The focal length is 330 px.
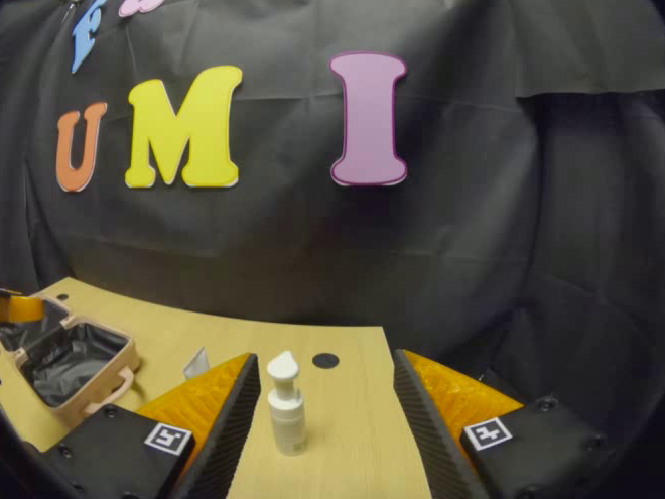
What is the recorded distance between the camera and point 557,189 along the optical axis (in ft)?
2.045

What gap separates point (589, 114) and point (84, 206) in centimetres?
127.7

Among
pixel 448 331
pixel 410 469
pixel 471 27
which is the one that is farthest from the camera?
pixel 448 331

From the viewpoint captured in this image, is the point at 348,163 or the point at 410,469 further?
the point at 348,163

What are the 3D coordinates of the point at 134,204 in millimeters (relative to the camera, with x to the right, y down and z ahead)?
(-502, -128, 727)

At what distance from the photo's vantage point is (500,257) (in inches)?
28.54

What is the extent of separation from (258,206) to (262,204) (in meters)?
0.011

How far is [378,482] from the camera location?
357mm

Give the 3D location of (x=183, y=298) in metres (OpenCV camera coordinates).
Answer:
(-0.392, 0.150, 0.808)

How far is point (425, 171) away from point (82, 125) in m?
0.899

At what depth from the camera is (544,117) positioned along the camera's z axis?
2.012 ft

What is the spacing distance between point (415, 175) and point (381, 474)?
0.634 m

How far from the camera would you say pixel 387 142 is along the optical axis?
0.643 meters

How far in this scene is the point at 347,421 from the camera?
1.623ft

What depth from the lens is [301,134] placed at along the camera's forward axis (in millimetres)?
651

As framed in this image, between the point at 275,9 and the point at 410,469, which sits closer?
the point at 410,469

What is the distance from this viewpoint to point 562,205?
2.016ft

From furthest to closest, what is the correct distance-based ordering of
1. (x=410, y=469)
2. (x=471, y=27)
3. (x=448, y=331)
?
(x=448, y=331), (x=471, y=27), (x=410, y=469)

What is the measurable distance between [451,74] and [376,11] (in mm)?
232

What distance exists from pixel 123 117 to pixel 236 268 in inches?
21.08

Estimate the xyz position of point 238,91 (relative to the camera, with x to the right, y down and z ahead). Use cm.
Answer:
(-20.4, -39.4, 63.1)

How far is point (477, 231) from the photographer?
0.702m

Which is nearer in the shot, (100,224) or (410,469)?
(410,469)
